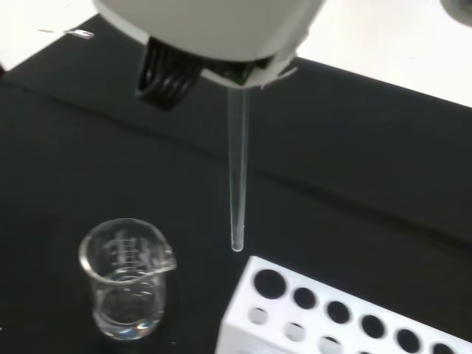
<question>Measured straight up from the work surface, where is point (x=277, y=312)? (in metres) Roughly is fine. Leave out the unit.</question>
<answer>0.08</answer>
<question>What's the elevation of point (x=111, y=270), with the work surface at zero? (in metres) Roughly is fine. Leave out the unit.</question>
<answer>0.04</answer>
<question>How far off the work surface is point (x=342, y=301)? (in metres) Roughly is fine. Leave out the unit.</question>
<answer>0.08</answer>
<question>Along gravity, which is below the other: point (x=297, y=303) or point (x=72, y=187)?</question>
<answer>point (x=72, y=187)</answer>
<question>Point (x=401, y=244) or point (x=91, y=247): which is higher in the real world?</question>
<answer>point (x=91, y=247)</answer>
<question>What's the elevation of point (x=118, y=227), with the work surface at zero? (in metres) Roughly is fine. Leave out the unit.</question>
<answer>0.09</answer>
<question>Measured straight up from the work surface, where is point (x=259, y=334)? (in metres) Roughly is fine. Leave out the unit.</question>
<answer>0.08</answer>
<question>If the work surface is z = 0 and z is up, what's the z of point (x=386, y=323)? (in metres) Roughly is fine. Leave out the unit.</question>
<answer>0.08</answer>
